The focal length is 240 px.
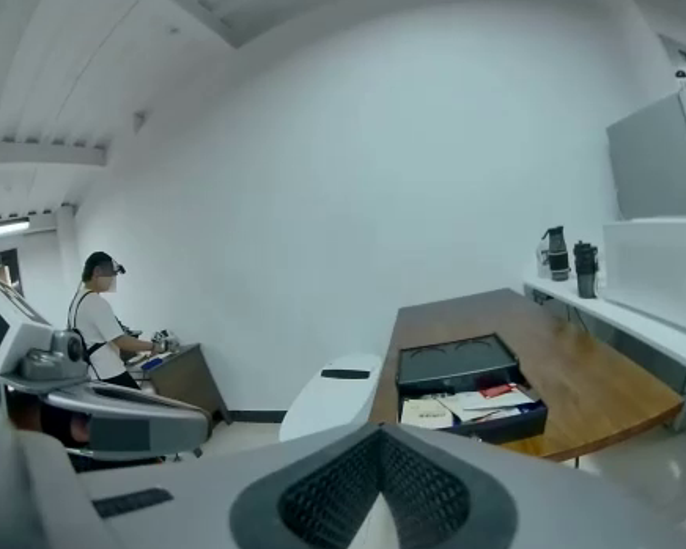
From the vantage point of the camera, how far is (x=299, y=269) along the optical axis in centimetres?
135.7

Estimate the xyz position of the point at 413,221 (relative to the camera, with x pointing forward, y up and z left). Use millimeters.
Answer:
(1131, 269, -337)

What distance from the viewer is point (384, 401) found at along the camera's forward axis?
1.508 feet

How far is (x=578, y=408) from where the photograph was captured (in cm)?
23.6

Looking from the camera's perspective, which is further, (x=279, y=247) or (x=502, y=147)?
(x=279, y=247)

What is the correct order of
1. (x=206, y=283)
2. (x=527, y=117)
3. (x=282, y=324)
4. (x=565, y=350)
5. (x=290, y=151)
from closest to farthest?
1. (x=565, y=350)
2. (x=527, y=117)
3. (x=290, y=151)
4. (x=282, y=324)
5. (x=206, y=283)

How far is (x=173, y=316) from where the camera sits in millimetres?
1794

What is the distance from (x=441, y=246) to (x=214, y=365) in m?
1.83

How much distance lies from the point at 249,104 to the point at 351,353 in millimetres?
1663

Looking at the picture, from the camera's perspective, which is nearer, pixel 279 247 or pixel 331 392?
pixel 331 392

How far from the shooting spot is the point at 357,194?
1.20 metres

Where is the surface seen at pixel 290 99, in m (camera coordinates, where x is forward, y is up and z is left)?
(1.257, 1.014, 0.327)

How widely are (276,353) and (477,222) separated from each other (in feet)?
4.62

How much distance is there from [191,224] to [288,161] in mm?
863

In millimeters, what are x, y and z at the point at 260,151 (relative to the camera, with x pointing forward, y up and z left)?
(1353, 730, 497)

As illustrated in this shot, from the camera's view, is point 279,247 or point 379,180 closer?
point 379,180

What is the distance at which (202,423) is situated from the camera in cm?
13.0

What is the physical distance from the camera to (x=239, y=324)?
1555 millimetres

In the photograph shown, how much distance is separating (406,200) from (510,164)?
0.55m

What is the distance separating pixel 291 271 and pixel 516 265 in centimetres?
120.9

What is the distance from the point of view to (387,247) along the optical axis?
1.19 m

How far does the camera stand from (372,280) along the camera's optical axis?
123.4 cm

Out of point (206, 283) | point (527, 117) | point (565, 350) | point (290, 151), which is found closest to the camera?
point (565, 350)
